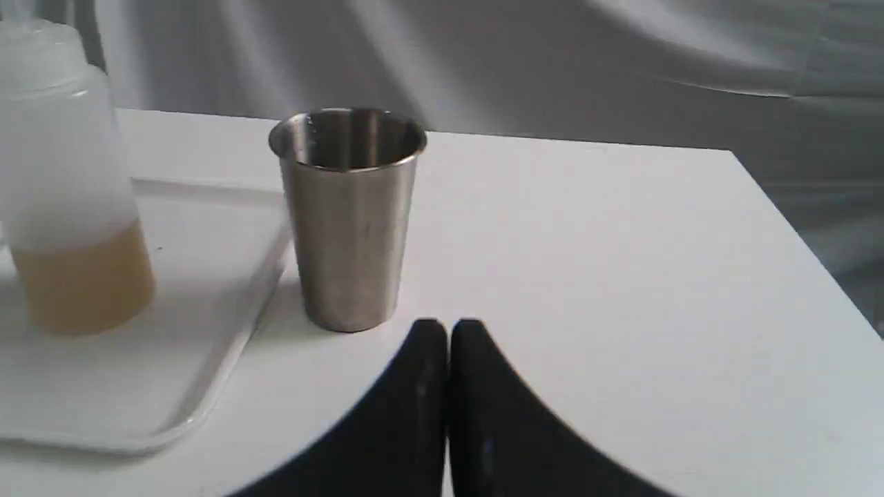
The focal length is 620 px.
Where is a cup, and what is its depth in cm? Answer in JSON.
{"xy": [348, 150], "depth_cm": 38.5}
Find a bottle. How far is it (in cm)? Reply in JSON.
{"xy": [69, 211], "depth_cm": 32.7}
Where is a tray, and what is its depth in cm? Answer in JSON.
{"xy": [112, 391], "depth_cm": 32.8}
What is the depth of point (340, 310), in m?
0.37
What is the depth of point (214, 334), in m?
0.37
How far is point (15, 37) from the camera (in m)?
0.29
